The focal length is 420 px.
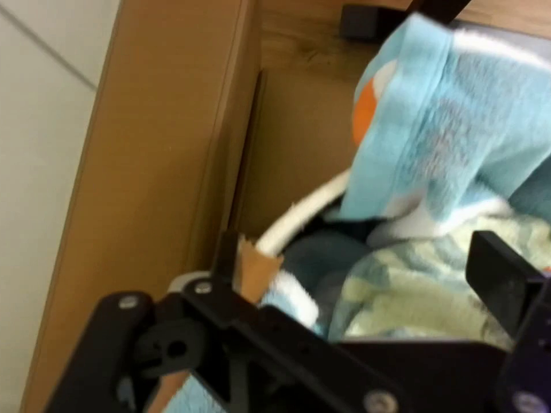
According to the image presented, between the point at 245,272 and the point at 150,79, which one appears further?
the point at 150,79

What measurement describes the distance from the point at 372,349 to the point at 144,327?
54mm

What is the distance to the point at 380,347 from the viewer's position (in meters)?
0.094

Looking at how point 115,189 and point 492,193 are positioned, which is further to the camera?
point 115,189

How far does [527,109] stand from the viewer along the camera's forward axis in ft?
0.695

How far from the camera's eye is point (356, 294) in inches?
9.52

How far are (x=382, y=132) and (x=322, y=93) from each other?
366 mm

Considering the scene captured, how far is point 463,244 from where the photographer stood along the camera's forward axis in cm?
23.5

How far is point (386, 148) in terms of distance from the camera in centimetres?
20.3

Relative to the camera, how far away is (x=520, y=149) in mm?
237

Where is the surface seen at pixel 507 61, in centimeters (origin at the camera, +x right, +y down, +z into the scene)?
(11.3, -7.1, 20.5)

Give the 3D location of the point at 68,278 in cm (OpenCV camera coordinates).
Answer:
(-15.2, 5.3, 31.0)

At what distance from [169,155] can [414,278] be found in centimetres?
19.6

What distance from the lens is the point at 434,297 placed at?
22.0 cm

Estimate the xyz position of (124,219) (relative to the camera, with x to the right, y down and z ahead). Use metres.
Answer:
(-0.112, 0.010, 0.313)

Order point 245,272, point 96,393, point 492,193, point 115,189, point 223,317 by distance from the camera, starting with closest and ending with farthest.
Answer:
point 96,393 → point 223,317 → point 245,272 → point 492,193 → point 115,189

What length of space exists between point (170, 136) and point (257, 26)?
161 mm

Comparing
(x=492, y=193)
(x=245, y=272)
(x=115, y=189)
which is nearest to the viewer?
(x=245, y=272)

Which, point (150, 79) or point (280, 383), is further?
point (150, 79)

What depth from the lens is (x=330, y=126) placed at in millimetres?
541

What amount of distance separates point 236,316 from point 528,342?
6.2 cm

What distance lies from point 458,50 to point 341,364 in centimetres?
18.3

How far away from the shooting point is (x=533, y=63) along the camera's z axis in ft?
0.683
